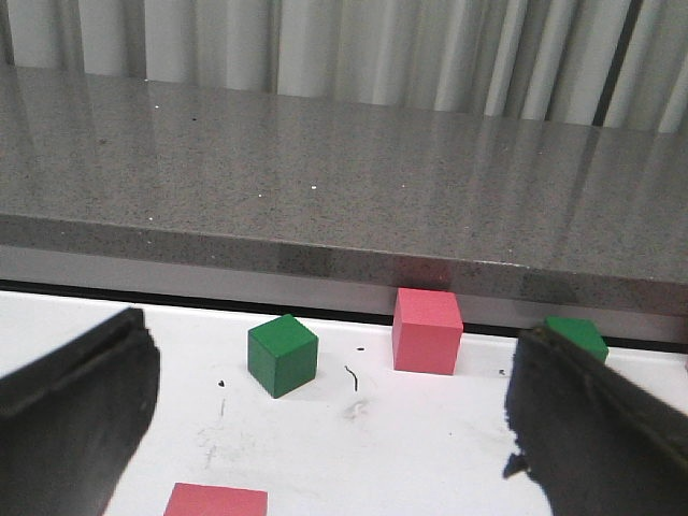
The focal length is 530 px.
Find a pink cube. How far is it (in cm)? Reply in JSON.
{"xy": [428, 325], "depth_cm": 50.2}
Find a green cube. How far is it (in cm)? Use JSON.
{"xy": [283, 346], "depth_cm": 47.3}
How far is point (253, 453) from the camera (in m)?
0.43
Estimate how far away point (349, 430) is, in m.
0.46
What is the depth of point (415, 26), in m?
1.05
